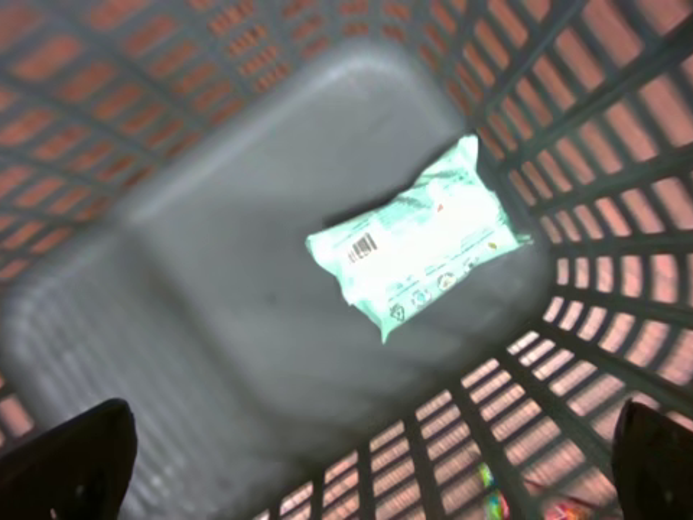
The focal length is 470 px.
**I'm trying to aim at the basket at (145, 135) — tell me the sideways and up/down shift. Answer in inches.**
left by 5.5 in / up by 0.6 in

**State the lateral offset of the pale green packet at (402, 252) with respect to the gripper tips. Answer in inches.**
right by 0.9 in

**how far ahead along the gripper direction is the basket at (145, 135)
Answer in inches.**
around 8.8 in

**Approach-axis distance from fingertips to the pale green packet at (402, 252), please. Answer in inches.**
around 8.8 in

